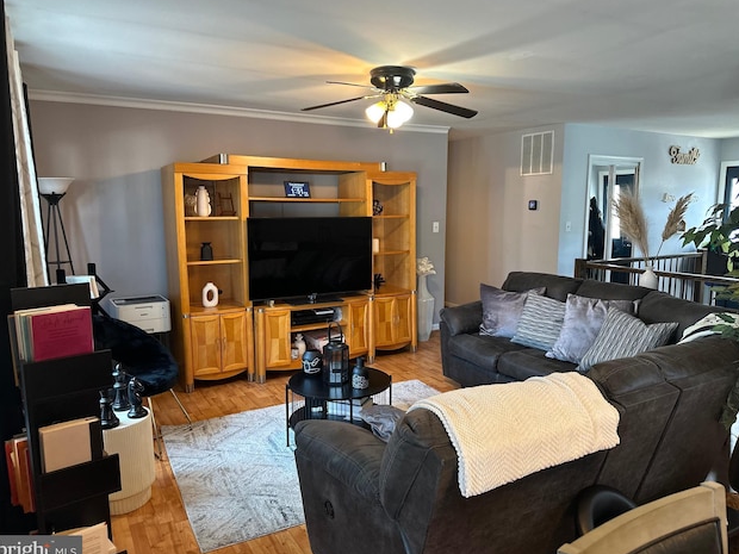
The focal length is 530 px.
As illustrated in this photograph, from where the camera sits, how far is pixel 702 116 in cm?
539

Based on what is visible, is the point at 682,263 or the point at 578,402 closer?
the point at 578,402

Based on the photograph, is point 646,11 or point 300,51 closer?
point 646,11

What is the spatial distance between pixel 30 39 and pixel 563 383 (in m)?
3.12

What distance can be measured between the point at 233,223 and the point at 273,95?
3.71 ft

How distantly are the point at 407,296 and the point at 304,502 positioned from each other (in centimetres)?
333

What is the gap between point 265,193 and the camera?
198 inches

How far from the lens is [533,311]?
399 cm

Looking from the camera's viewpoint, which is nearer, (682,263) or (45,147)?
(45,147)

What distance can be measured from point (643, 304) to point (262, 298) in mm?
2926

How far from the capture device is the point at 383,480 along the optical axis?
1.52m

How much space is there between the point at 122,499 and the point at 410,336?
3.28 metres

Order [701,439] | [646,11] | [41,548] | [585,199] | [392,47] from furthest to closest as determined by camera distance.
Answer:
1. [585,199]
2. [392,47]
3. [646,11]
4. [701,439]
5. [41,548]

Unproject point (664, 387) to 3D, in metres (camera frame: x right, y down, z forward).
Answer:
(0.98, 0.37, 1.76)

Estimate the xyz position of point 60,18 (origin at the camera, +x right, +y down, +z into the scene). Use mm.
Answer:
(-1460, -1221, 2532)

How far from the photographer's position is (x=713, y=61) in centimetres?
330

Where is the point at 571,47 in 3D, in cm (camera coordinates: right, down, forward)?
(112, -128, 297)

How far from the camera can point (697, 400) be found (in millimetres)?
1904

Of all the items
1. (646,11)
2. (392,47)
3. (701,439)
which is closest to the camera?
(701,439)

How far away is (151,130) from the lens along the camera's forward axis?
458cm

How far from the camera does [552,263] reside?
5953 millimetres

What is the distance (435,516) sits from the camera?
139 centimetres

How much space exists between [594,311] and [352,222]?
2302 millimetres
